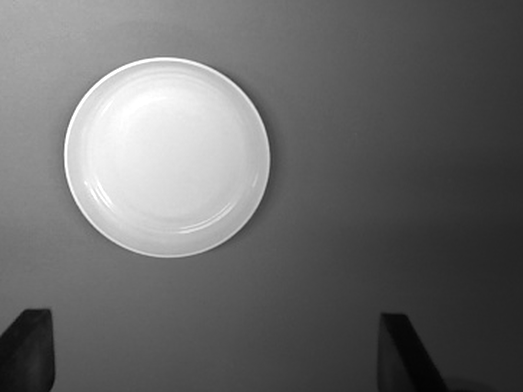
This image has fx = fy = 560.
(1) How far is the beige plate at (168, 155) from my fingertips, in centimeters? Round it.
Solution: 40 centimeters
